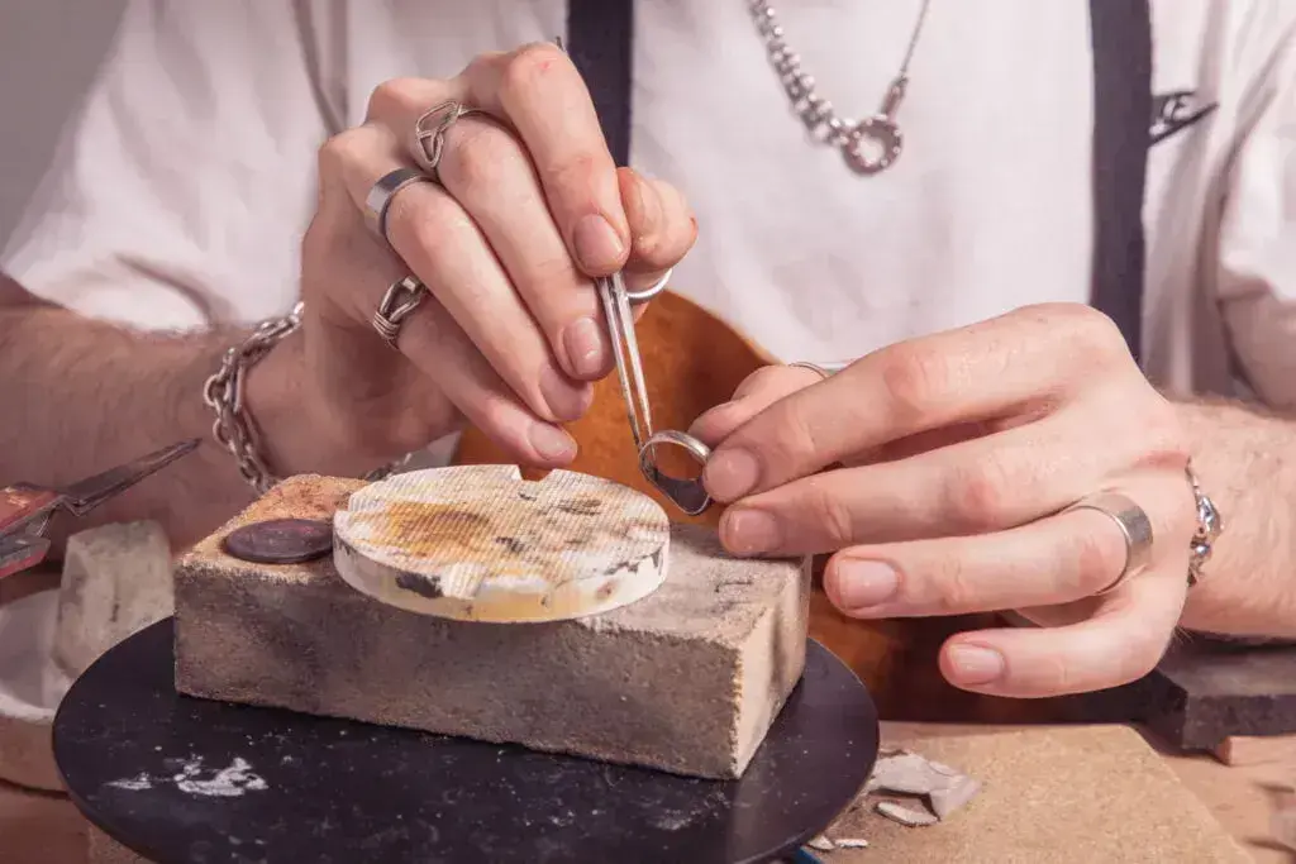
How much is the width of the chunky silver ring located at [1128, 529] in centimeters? 2.4 cm.
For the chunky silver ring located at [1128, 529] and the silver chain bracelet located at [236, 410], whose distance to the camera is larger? The silver chain bracelet.
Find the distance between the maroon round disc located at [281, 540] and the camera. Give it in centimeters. 53.5 cm.
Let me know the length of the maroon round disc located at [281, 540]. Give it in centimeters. 2.9 cm.
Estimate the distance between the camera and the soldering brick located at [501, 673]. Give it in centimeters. 51.1 cm.
